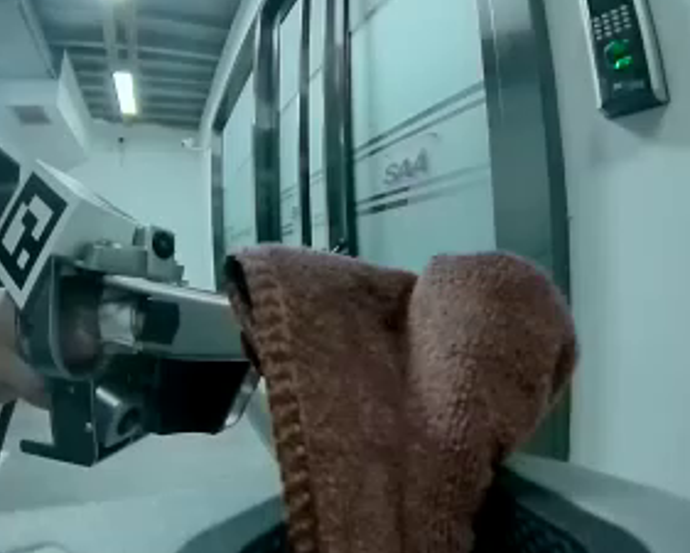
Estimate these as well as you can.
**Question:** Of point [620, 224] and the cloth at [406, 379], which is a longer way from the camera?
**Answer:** point [620, 224]

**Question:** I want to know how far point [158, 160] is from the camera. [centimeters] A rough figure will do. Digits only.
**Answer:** 459

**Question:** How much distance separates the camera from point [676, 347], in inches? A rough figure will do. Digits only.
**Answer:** 13

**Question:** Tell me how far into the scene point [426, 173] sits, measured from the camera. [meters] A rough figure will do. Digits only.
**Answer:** 0.85

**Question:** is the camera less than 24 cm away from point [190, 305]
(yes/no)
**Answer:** Yes.

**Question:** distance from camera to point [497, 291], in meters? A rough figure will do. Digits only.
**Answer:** 0.07

